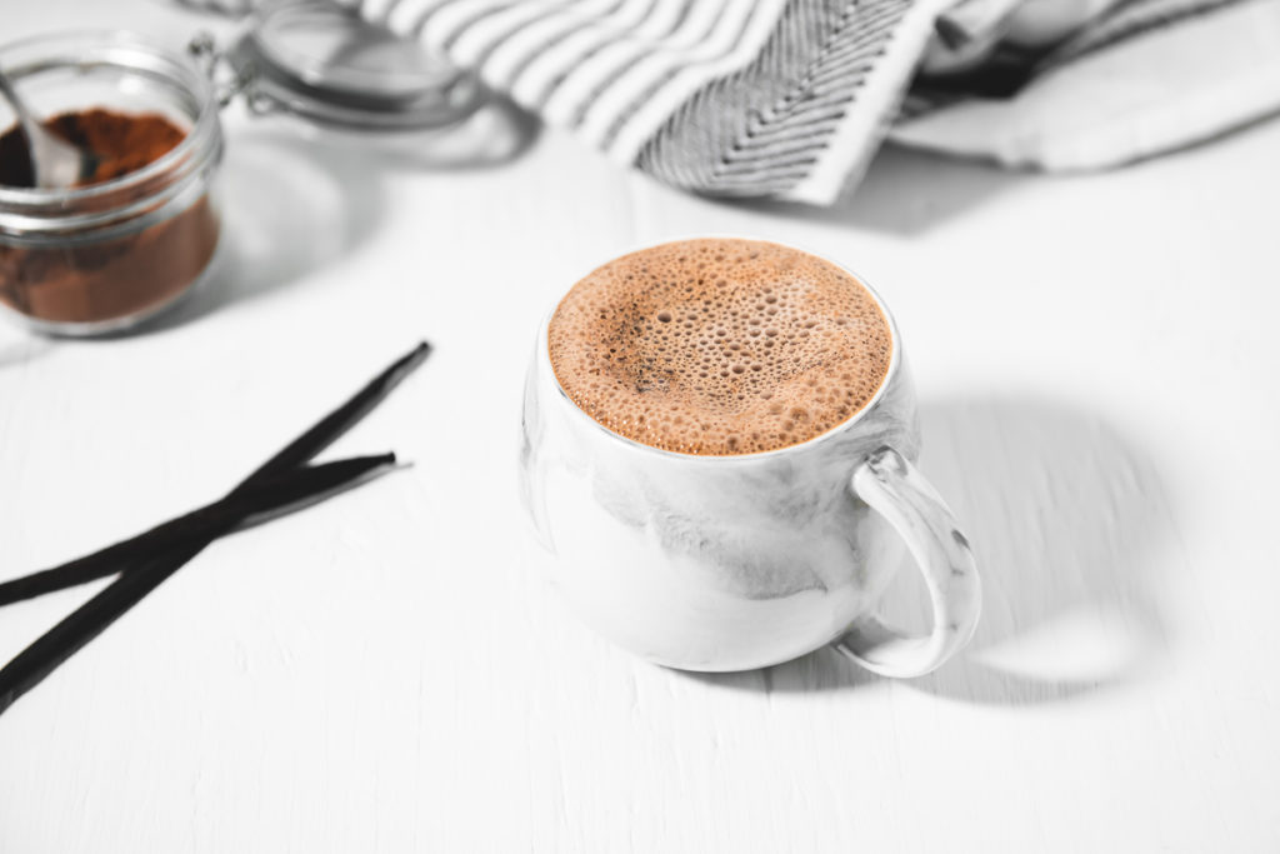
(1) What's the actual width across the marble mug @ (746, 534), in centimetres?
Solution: Looks like 10 centimetres.
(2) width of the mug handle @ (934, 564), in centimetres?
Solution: It's about 4 centimetres across.
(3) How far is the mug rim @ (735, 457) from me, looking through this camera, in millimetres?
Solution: It's roughly 369 millimetres from the lens.
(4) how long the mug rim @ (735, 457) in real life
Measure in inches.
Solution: About 3 inches.
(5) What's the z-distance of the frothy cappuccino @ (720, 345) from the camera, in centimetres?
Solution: Estimated at 41 centimetres.
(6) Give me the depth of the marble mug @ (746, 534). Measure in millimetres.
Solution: Maybe 374 millimetres.
